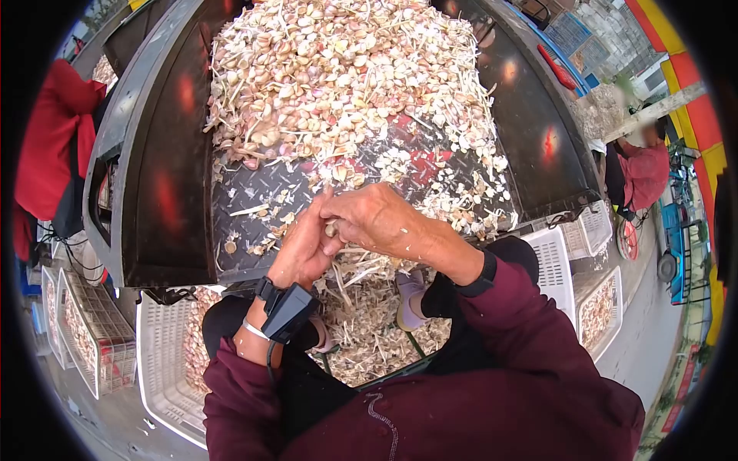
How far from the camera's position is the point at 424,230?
243mm

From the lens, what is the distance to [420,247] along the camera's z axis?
240 millimetres

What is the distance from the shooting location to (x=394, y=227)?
0.234 m

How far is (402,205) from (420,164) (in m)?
0.258

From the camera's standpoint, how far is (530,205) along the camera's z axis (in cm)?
44.6

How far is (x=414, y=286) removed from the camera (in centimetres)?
70.4

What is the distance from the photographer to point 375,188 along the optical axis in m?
0.238

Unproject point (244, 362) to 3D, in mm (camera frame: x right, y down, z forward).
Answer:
(-148, 155, 211)

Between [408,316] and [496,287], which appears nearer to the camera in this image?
[496,287]

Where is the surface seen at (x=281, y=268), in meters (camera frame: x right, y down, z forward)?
(-0.109, 0.049, 0.264)

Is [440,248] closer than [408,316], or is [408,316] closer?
[440,248]

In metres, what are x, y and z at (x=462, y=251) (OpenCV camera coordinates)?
(0.098, 0.026, 0.248)

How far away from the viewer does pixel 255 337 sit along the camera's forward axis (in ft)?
0.772

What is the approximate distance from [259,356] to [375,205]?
8.63 inches

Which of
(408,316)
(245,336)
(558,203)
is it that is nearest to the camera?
(245,336)

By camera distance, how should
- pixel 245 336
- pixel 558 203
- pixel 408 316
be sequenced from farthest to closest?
pixel 408 316 > pixel 558 203 > pixel 245 336

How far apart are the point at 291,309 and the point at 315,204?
0.441ft

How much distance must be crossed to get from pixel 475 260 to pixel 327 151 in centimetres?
32.5

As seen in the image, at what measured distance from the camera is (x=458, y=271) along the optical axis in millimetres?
246

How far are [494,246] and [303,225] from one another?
0.285 metres

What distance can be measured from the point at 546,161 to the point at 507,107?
16.2 centimetres

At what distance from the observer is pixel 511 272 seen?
254 millimetres
